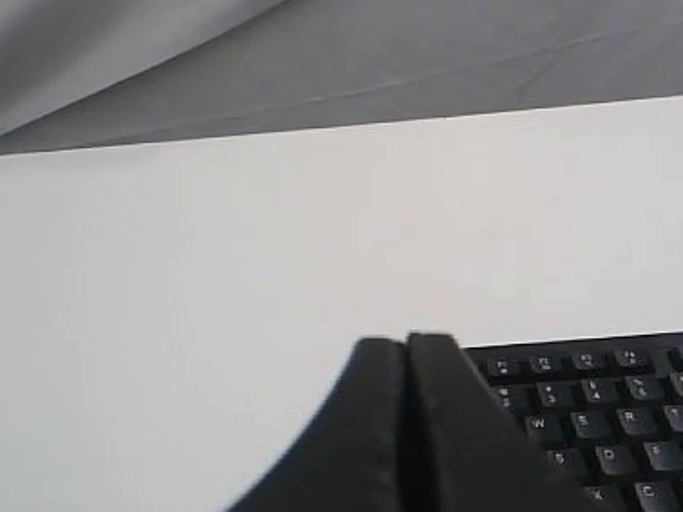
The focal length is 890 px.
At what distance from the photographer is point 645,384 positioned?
36.3 centimetres

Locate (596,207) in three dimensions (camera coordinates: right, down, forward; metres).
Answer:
(0.153, -0.029, 0.525)

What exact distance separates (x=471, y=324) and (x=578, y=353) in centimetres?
6.9

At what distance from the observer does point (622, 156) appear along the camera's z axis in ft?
1.872

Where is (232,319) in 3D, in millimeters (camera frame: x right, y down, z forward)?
(-56, 33, 471)

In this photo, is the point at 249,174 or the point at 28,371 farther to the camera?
the point at 249,174

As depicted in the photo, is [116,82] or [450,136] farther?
[116,82]

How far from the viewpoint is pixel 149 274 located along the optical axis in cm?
51.2

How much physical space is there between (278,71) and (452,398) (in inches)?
36.74

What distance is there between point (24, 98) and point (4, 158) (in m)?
0.352

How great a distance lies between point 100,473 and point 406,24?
71.8 cm

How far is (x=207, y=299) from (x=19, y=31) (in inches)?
21.69

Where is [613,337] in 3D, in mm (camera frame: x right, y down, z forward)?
(121, 36, 395)

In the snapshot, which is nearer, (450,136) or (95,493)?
(95,493)

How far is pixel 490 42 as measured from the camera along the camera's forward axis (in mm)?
1023

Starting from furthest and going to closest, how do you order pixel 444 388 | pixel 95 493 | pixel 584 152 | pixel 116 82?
pixel 116 82
pixel 584 152
pixel 95 493
pixel 444 388

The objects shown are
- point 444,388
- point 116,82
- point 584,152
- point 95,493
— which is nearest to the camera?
point 444,388

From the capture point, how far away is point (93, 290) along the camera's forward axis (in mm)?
503

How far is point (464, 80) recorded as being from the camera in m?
1.043

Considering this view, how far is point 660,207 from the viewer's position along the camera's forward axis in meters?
0.519

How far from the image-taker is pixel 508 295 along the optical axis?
1.528ft

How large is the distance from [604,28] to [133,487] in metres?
0.845

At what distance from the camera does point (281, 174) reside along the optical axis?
0.589 meters
